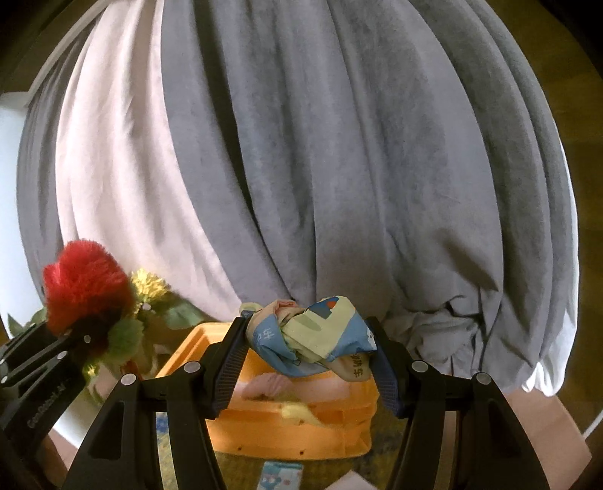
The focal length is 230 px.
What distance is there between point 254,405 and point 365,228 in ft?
0.919

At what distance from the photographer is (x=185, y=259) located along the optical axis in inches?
17.35

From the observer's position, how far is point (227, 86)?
29.8 centimetres

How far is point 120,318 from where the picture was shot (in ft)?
0.356

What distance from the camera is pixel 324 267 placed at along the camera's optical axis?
373 millimetres

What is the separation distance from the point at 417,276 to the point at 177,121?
0.540 m

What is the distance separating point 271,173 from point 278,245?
0.115 meters

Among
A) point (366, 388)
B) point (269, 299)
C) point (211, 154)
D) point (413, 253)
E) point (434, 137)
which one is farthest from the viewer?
point (269, 299)

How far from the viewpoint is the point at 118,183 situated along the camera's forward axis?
0.371 meters

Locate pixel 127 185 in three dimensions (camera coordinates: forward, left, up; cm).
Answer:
(36.5, 37.4, 15.5)

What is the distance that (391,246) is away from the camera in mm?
408

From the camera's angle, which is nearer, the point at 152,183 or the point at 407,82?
the point at 407,82

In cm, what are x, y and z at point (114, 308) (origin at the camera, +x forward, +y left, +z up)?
(10.5, 11.8, -3.1)

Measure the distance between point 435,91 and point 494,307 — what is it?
346 mm

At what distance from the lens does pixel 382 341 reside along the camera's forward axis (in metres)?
0.088

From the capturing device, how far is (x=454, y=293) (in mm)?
361

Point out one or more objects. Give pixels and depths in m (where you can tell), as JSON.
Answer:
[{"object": "orange crate", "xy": [298, 434], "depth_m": 0.234}, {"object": "worktop", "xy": [547, 434]}, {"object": "bunched cloth", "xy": [317, 339], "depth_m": 0.087}]

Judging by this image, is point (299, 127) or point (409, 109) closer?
point (409, 109)
